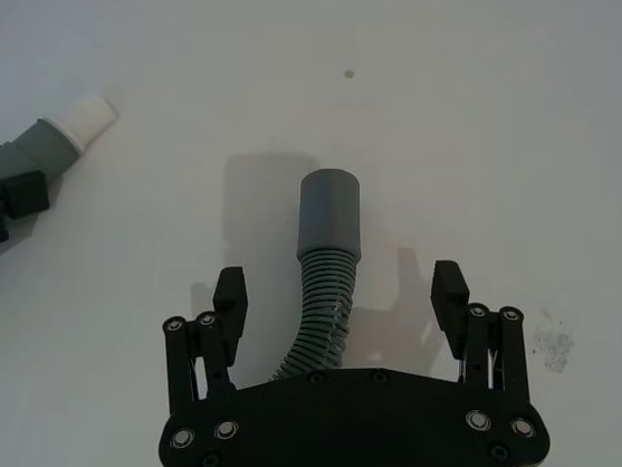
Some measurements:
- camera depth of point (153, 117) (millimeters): 268
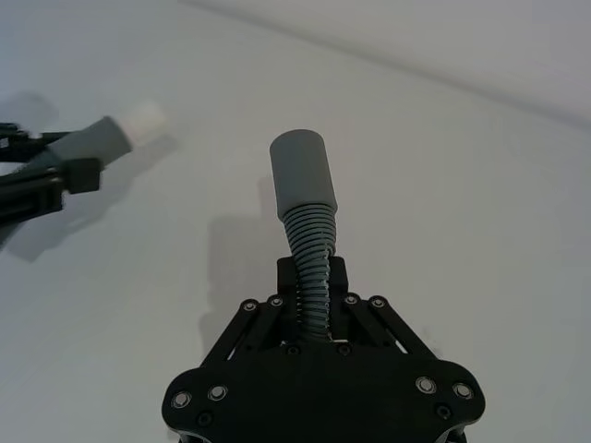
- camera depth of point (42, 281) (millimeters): 235
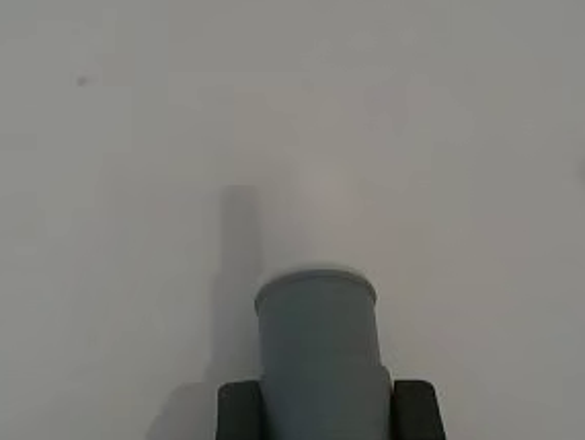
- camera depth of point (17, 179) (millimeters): 193
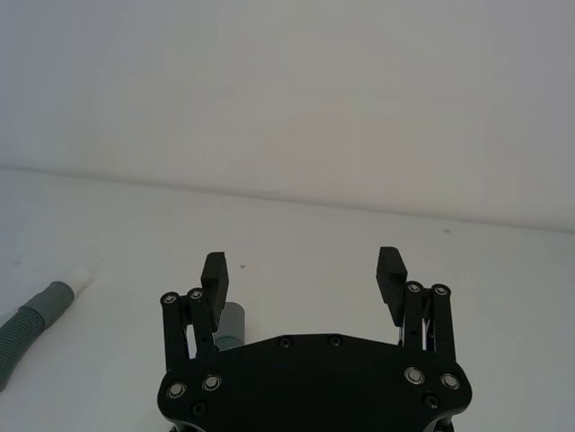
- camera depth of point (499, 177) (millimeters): 495
